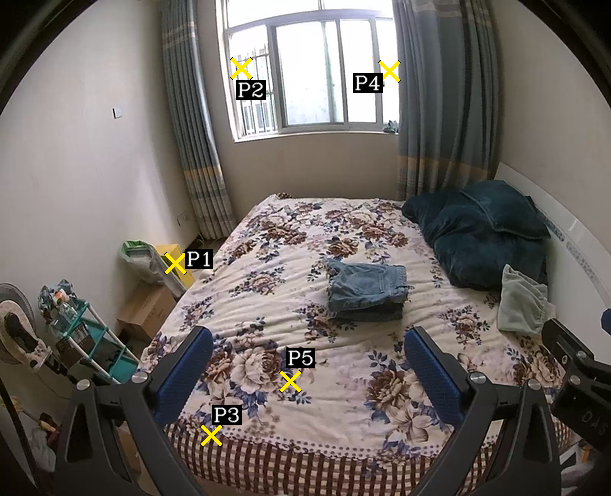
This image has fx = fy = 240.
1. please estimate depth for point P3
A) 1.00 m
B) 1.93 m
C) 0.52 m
C
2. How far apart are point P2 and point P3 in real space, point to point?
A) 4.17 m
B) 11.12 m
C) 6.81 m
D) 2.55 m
D
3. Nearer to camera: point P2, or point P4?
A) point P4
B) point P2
A
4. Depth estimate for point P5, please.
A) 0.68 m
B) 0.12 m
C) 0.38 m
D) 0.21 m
A
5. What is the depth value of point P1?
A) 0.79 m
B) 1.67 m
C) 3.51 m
B
